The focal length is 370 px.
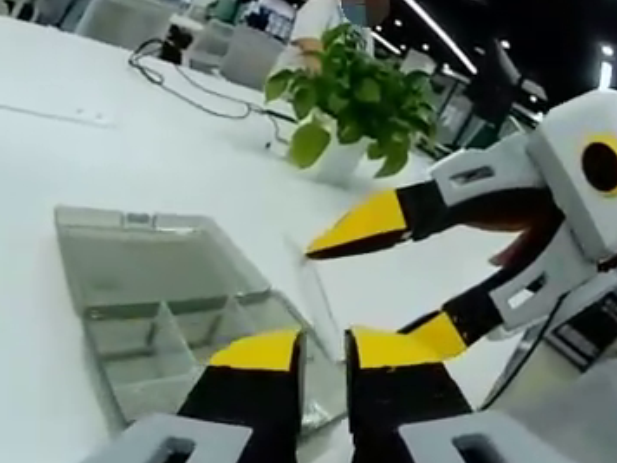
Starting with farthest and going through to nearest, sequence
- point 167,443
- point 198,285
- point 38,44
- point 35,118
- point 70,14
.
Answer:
point 70,14 → point 38,44 → point 35,118 → point 198,285 → point 167,443

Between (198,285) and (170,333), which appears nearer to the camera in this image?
(170,333)

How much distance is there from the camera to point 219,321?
10.43 inches

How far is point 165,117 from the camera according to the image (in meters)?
0.62

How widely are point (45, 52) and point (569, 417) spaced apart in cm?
99.5

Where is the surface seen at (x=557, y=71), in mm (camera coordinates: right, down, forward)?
(3607, -2145, 4004)

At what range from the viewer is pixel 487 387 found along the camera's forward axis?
384mm

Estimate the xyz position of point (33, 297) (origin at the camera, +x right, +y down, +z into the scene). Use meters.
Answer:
(-0.196, 0.057, 0.207)

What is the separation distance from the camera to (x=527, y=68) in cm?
446.9

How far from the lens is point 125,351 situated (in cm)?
22.1

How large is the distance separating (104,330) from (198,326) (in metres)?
0.07

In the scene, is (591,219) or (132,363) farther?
(132,363)

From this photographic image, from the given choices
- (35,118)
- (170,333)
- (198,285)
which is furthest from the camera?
(35,118)

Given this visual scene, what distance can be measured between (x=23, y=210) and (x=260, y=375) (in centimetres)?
30.4

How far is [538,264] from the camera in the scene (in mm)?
150

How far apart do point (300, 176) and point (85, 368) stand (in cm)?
58.1

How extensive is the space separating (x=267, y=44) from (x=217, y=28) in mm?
618

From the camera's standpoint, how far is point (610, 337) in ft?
6.52

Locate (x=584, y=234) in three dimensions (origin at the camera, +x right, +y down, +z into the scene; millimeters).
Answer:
(133, 8, 141)

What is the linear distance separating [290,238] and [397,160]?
1.073ft

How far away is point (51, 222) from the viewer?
0.27 metres

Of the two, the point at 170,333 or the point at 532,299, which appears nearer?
the point at 532,299

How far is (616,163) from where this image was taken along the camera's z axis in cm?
10.9
